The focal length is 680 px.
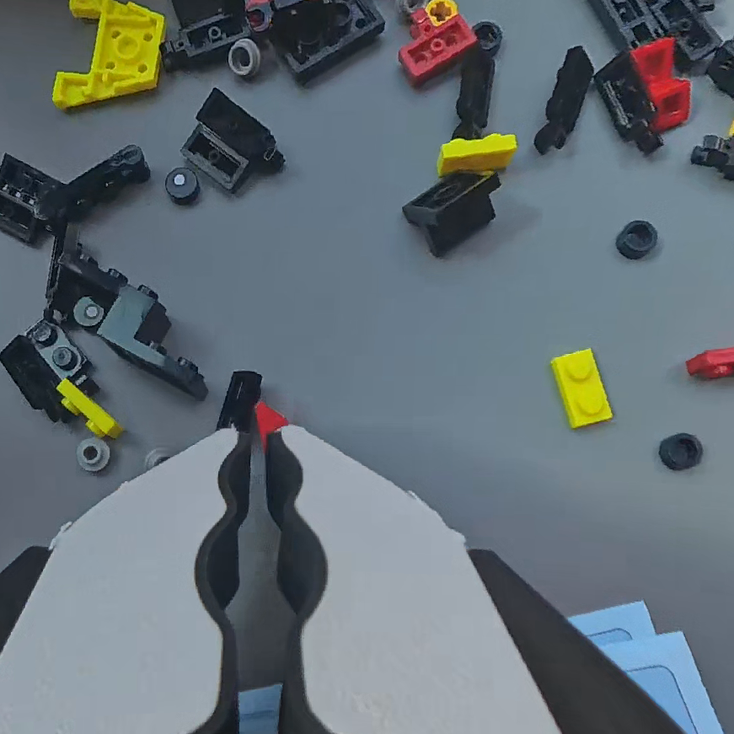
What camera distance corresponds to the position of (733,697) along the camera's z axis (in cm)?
14.6

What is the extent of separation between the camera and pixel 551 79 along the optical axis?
0.182 meters

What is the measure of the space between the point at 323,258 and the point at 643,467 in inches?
3.39

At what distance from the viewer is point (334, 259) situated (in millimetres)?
168

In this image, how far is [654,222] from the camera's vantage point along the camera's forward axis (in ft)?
0.573

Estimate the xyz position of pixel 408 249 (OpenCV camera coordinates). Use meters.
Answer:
(0.008, -0.025, 0.170)

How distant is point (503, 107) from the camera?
0.180 meters

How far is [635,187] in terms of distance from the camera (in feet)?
0.580

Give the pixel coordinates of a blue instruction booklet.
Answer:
(662, 687)

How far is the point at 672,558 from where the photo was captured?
6.05 inches

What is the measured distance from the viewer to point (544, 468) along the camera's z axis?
158mm

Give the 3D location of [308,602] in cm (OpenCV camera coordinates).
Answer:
(-0.9, 3.4, 9.3)
